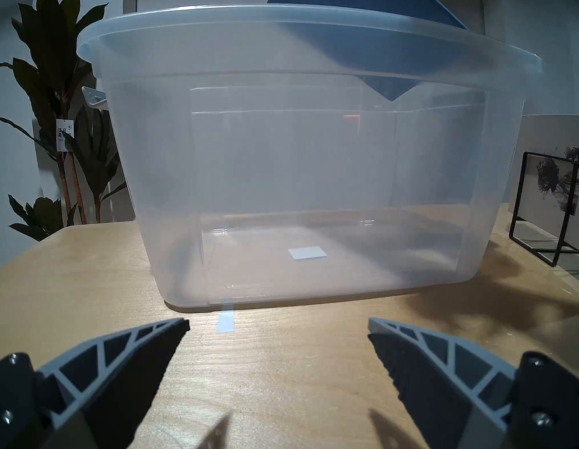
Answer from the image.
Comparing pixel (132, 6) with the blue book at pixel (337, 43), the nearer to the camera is the blue book at pixel (337, 43).
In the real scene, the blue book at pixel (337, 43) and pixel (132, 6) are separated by 153.6 cm, point to point.
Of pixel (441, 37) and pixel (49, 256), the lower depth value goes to pixel (441, 37).
